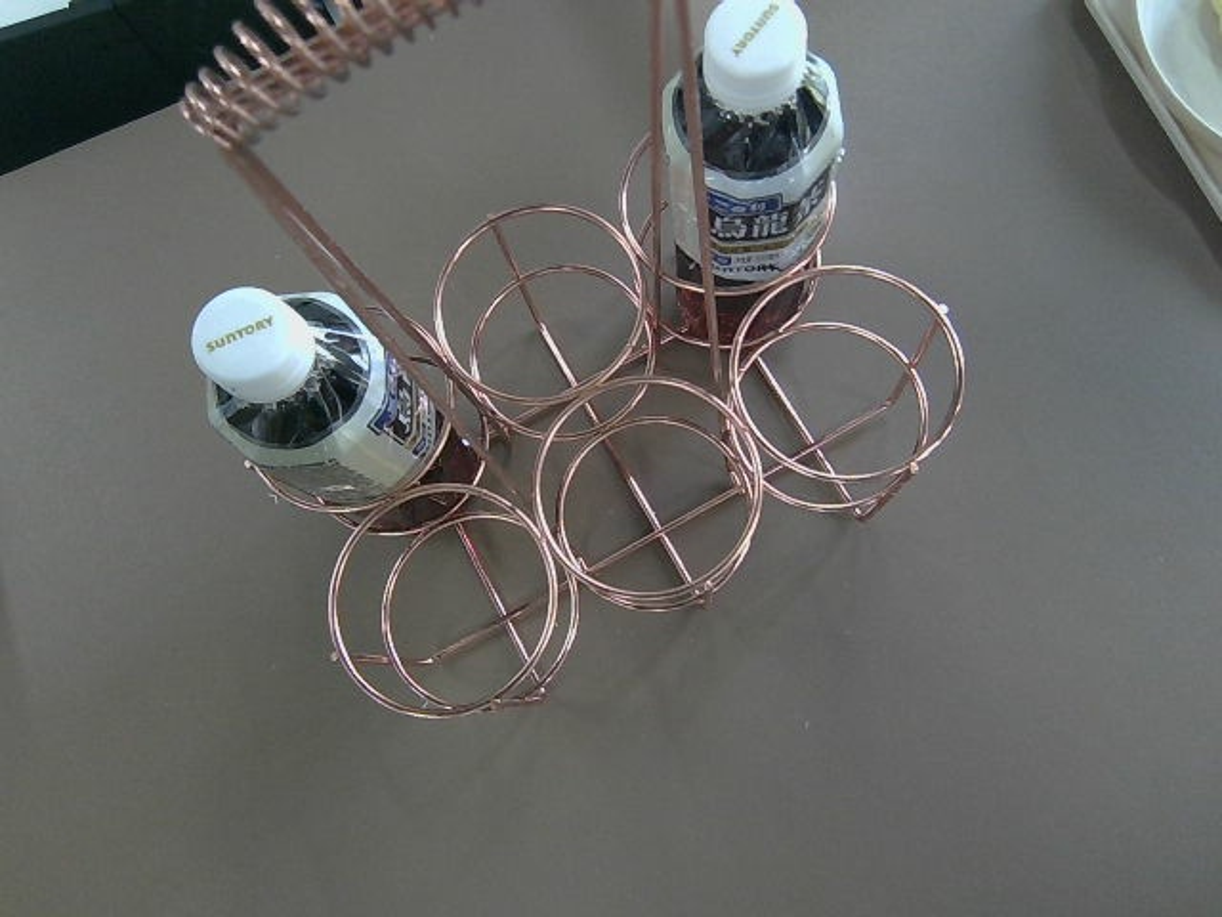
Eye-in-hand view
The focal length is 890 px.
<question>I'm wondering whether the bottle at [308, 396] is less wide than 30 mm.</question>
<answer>no</answer>
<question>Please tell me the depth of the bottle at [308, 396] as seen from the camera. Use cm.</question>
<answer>27.5</answer>
